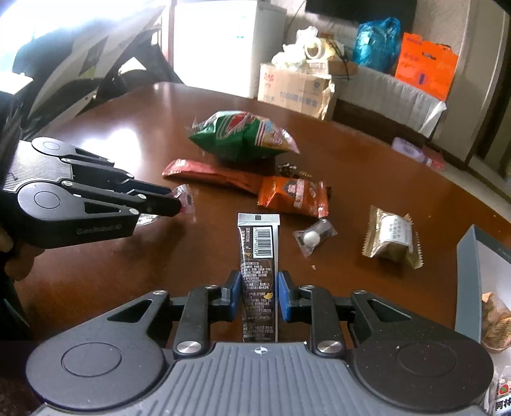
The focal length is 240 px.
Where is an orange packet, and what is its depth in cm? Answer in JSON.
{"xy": [281, 194], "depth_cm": 25.0}
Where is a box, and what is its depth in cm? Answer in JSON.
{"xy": [323, 67], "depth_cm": 128.2}
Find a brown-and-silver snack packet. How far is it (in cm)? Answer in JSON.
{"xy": [391, 237], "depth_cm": 21.2}
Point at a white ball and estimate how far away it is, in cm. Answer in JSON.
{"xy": [311, 237], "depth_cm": 23.6}
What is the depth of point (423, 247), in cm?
25.6
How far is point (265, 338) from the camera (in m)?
0.12
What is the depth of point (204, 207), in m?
0.26
